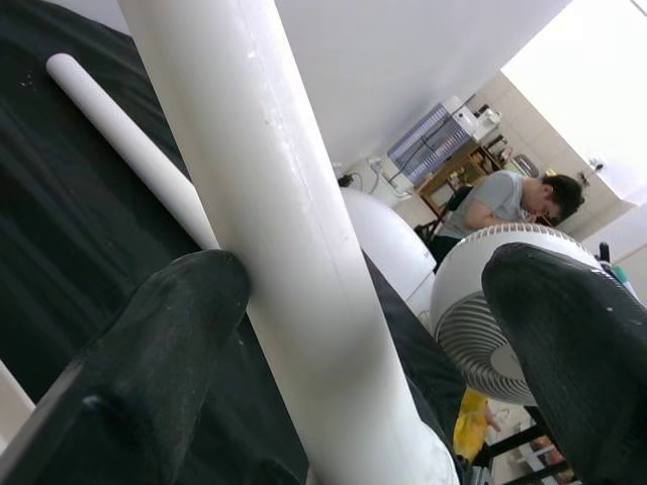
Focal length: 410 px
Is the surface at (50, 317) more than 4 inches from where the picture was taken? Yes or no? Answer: yes
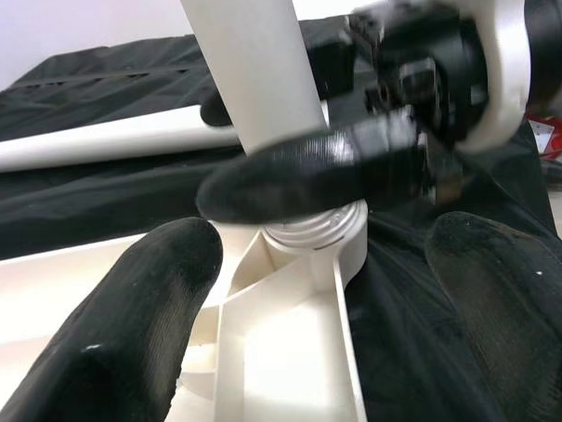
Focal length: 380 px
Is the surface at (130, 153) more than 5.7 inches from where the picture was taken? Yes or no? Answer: yes
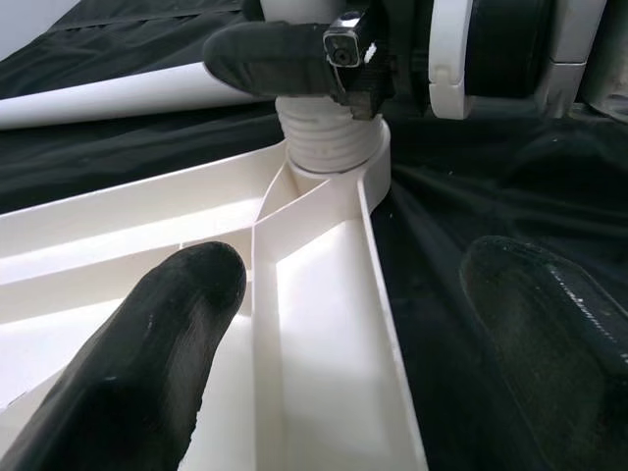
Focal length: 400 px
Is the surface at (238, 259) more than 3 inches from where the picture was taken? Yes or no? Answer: yes
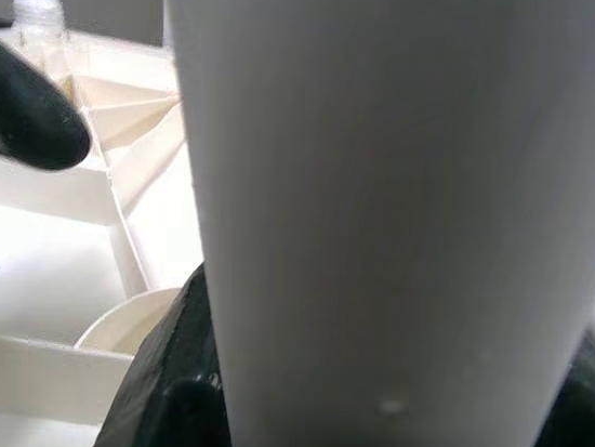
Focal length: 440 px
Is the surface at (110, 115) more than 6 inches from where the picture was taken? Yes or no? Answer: yes
